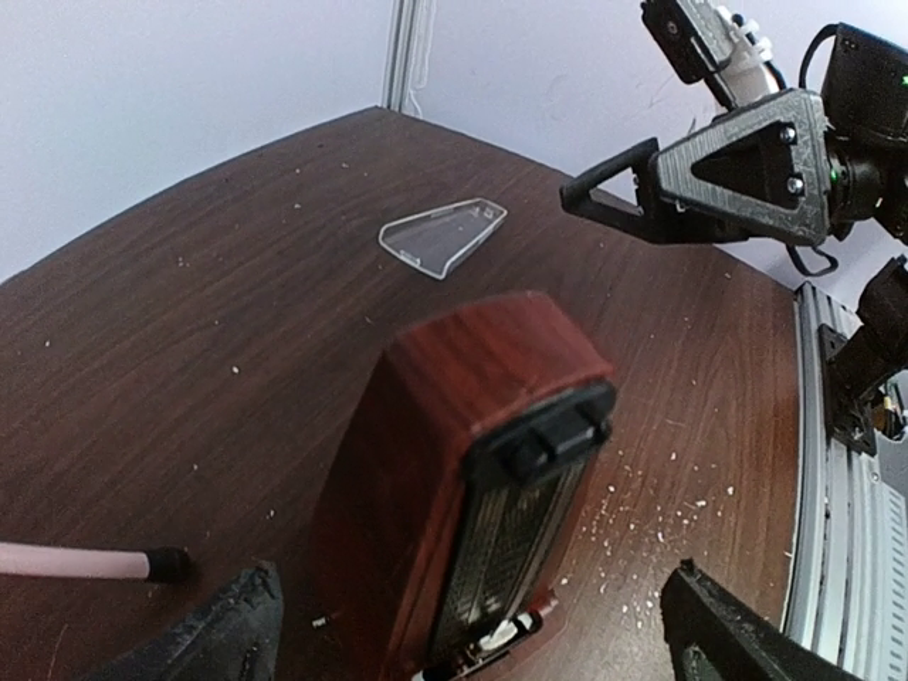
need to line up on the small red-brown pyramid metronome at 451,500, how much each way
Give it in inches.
0.1 left and 1.2 up

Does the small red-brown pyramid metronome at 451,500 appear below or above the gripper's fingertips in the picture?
above

